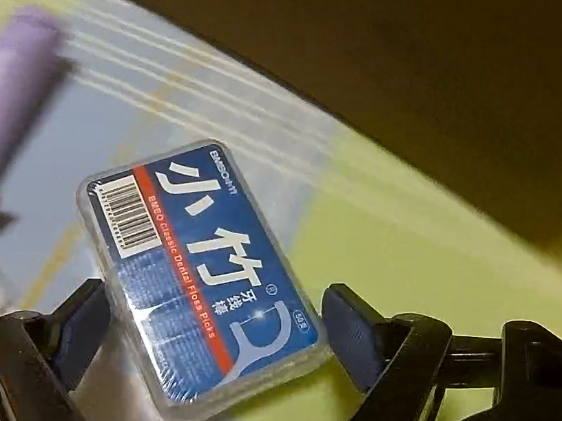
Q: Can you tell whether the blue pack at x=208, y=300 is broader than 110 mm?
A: No
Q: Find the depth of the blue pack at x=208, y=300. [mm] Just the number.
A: 127
